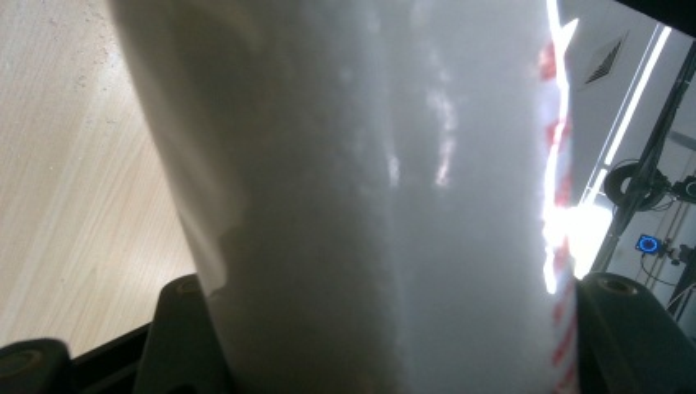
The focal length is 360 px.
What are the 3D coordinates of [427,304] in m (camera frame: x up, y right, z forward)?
(-0.017, 0.012, 0.055)

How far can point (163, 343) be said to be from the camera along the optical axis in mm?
61

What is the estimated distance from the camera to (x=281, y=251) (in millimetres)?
52

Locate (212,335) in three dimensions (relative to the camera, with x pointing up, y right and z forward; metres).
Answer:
(-0.025, -0.024, 0.064)

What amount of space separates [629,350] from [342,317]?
4.7 centimetres

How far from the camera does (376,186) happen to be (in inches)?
1.97

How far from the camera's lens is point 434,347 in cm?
5.6

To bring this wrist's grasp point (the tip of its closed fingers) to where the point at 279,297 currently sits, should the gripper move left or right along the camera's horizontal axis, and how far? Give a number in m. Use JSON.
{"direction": "left", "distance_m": 0.019}

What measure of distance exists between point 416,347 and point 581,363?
0.03 m

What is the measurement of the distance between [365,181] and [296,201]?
0.01 meters

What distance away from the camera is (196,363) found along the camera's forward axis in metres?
0.06

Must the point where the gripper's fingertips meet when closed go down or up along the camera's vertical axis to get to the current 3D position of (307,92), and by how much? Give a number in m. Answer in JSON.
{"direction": "up", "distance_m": 0.020}

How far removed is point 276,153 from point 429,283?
30 millimetres

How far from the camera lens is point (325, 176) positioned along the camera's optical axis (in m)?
0.05

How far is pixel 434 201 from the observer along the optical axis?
53 millimetres

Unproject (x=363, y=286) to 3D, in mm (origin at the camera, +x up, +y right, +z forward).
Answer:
(-13, 2, 52)

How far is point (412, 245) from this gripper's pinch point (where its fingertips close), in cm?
5.9

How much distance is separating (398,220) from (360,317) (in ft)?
0.05

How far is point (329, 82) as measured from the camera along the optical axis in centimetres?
4.7

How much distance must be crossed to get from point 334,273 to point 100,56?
0.685 ft

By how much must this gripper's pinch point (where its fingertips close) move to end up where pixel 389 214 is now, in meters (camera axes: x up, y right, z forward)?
(0.004, -0.003, -0.061)

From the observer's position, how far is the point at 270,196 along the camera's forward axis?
5.1 cm
